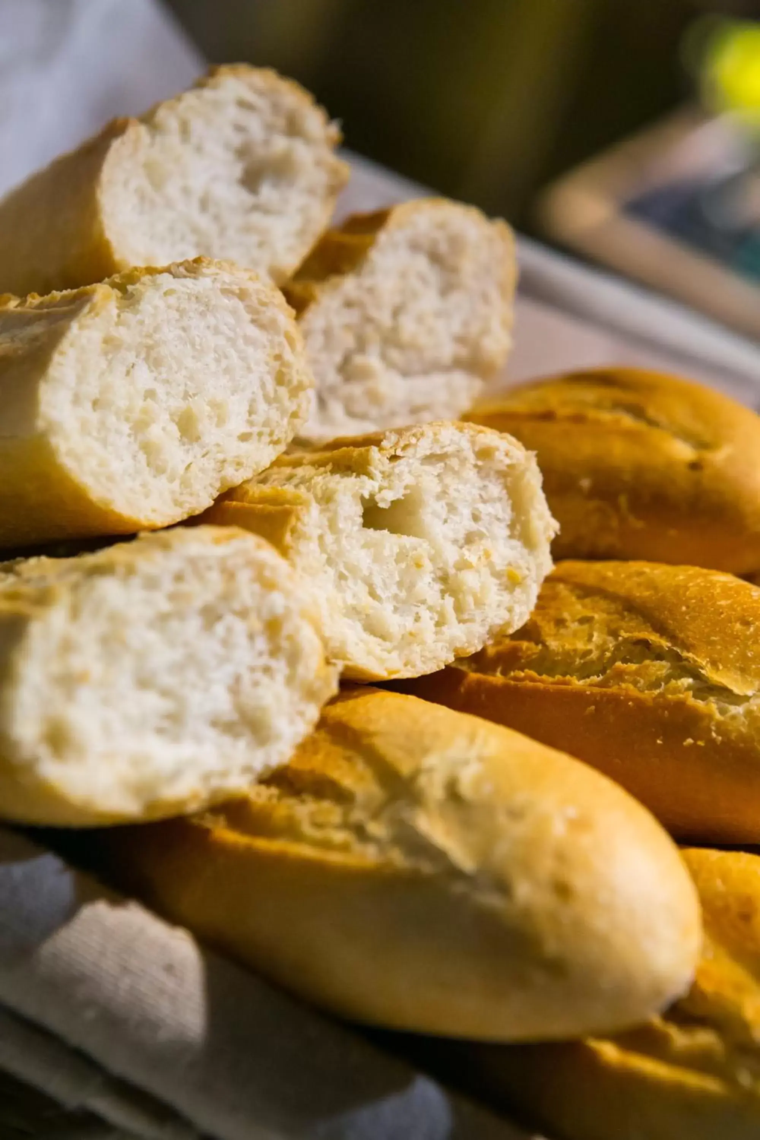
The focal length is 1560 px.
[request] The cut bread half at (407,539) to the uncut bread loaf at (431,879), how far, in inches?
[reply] Approximately 3.6 inches.
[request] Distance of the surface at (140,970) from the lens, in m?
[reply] Approximately 0.322 meters.
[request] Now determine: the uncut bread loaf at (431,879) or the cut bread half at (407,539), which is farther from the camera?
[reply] The cut bread half.
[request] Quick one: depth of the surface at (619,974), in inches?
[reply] Approximately 12.3 inches.
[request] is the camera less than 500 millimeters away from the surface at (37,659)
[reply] Yes.
